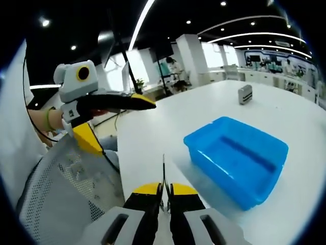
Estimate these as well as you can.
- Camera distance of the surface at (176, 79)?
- 218.6 centimeters
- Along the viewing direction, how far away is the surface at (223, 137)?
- 22.3 centimeters
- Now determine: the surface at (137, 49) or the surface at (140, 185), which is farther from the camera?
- the surface at (137, 49)
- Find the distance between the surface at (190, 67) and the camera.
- 337.6 centimeters
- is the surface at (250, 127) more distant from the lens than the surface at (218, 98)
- no
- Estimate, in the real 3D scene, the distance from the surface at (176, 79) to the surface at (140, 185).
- 238.2 centimeters
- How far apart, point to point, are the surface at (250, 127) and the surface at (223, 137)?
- 7.6 centimeters
